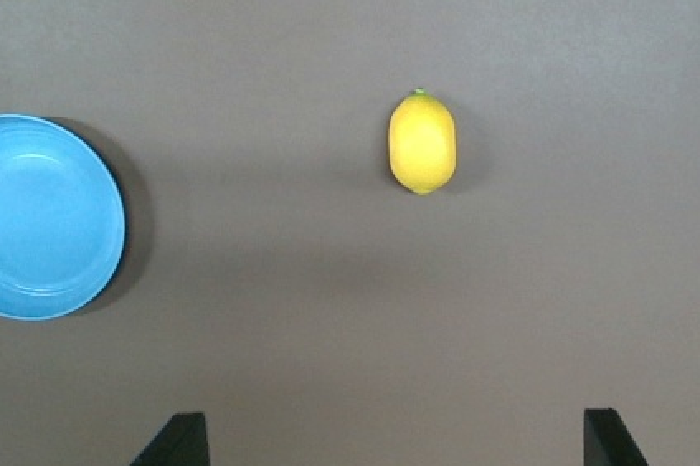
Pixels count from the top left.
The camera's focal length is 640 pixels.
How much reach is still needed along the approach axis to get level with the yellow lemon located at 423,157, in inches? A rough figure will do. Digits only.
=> 15
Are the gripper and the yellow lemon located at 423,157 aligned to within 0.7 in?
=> no
